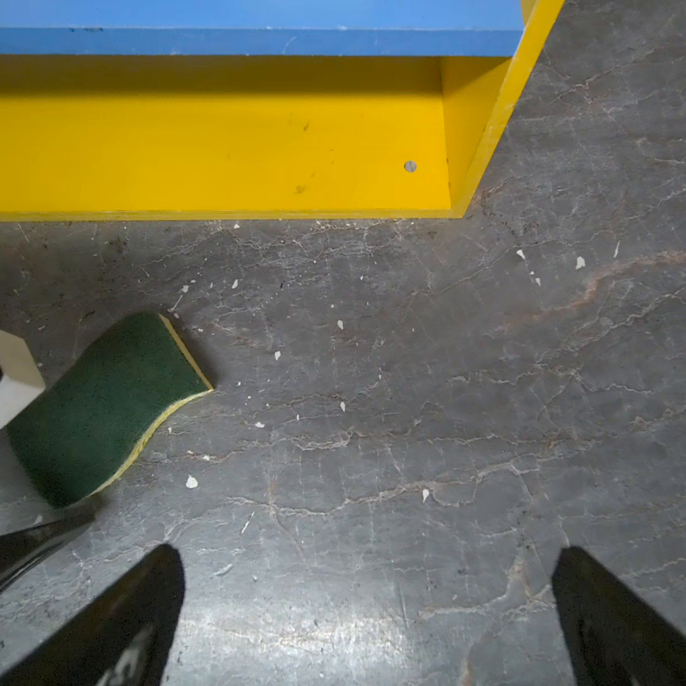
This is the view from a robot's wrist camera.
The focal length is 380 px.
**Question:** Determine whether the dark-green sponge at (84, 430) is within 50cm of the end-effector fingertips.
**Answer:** yes

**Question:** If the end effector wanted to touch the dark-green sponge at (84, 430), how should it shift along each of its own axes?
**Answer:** 19.2cm to the left; 7.2cm down; 13.8cm forward

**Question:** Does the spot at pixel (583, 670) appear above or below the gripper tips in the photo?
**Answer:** below

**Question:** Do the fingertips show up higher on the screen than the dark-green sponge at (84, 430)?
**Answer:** no

